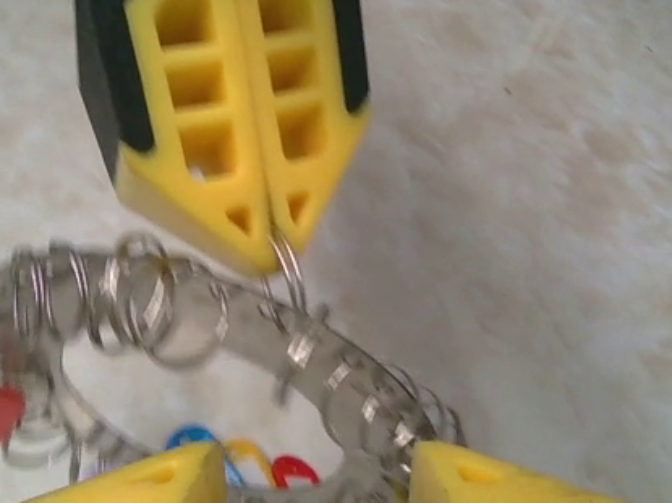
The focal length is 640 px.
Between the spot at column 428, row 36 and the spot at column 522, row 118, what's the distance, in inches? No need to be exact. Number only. 4
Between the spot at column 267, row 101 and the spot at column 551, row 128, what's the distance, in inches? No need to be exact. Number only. 15
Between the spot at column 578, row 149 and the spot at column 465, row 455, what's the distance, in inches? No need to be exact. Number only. 16
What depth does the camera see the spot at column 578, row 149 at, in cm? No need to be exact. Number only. 46
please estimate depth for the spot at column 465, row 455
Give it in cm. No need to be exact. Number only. 8
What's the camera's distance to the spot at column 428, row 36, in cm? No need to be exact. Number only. 51
